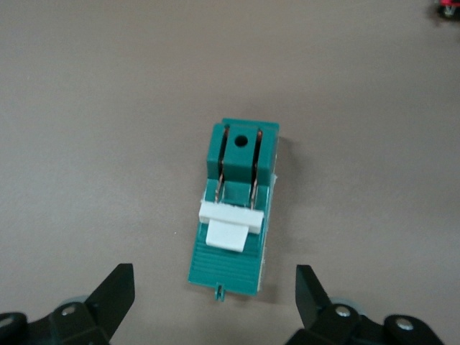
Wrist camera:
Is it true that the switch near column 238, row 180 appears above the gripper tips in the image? Yes.
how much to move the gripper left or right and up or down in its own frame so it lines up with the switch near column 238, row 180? Shift 14 mm to the right and 57 mm up.
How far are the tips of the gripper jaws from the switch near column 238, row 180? Something like 64 mm.
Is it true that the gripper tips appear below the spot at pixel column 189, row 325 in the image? No.
